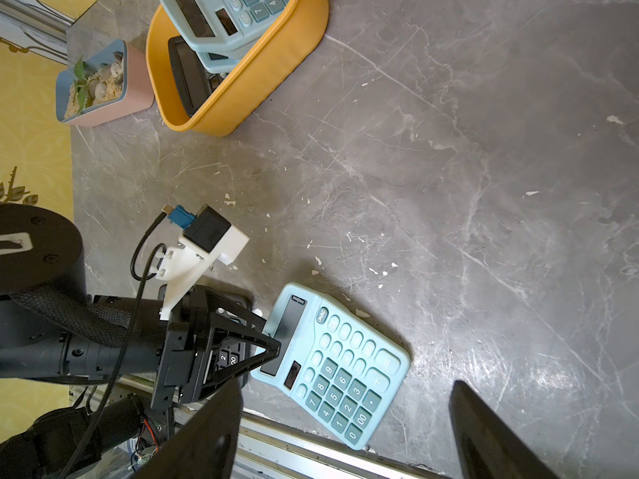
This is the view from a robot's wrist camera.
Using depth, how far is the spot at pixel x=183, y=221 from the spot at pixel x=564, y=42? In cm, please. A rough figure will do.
34 cm
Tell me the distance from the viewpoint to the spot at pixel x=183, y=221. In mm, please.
243 mm
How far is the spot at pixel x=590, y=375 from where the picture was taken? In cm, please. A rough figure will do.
19 cm
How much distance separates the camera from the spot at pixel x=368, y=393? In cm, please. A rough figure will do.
27 cm
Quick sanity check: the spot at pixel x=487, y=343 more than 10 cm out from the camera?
yes
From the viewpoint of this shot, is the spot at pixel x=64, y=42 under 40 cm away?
no
